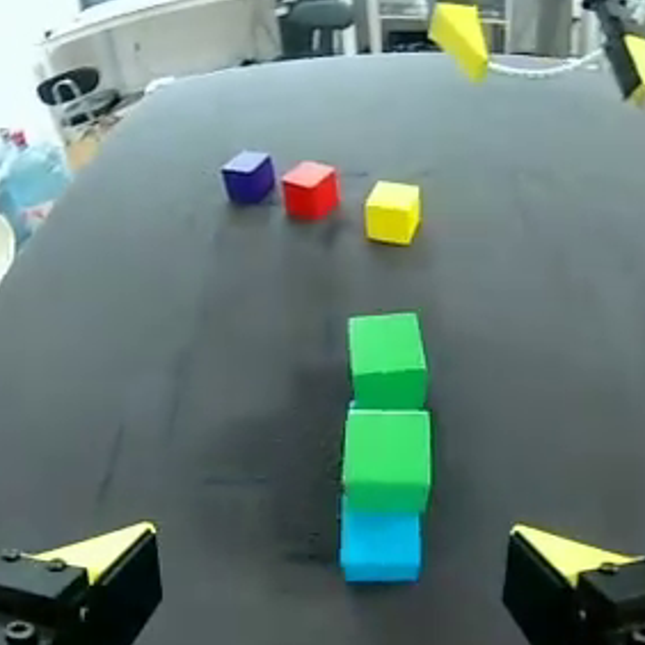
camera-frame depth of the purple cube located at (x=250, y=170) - 35.4 centimeters
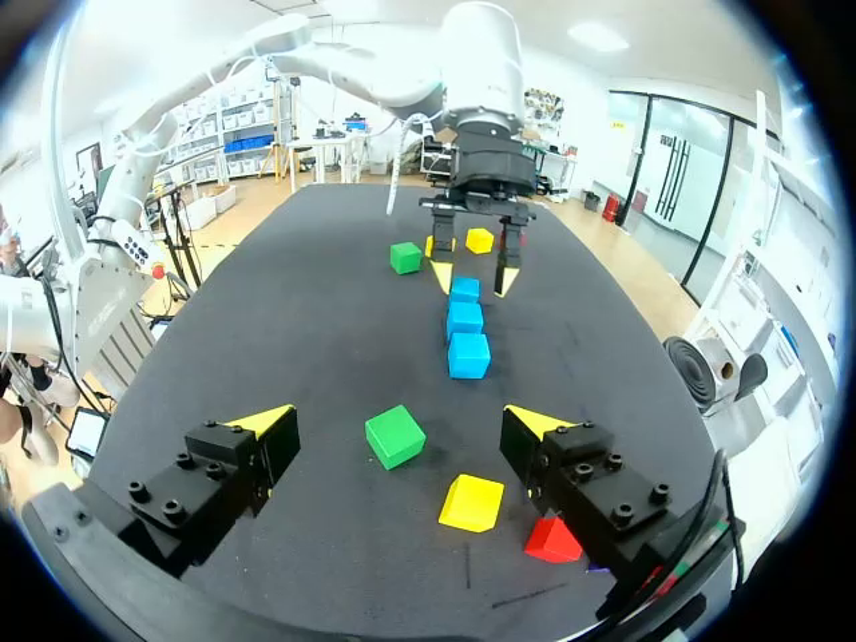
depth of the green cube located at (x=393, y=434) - 17.0 centimeters
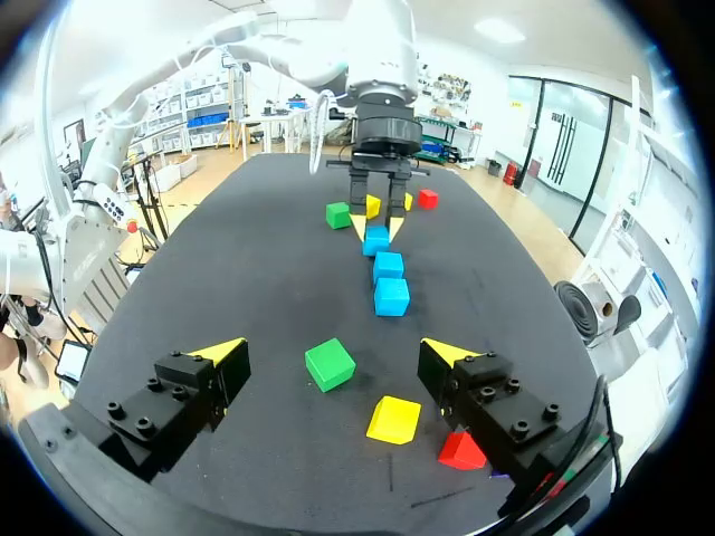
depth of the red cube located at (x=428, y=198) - 44.2 centimeters
